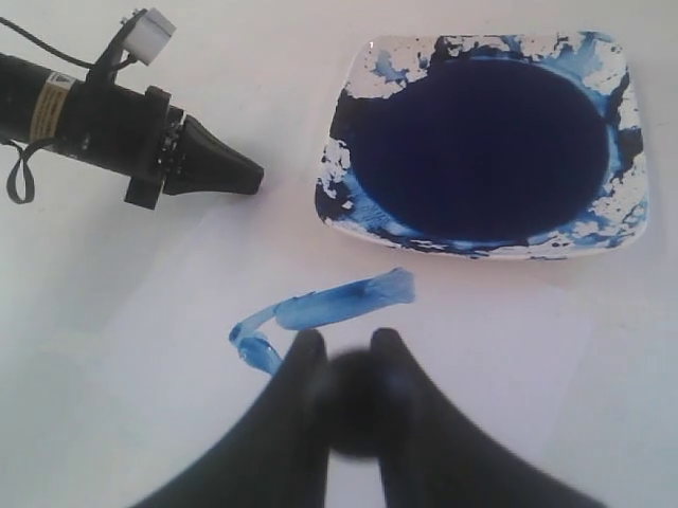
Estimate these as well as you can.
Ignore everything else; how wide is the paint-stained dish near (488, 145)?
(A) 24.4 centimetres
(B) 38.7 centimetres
(A) 24.4 centimetres
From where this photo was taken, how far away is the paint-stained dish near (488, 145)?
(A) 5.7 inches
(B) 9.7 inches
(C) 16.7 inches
(C) 16.7 inches
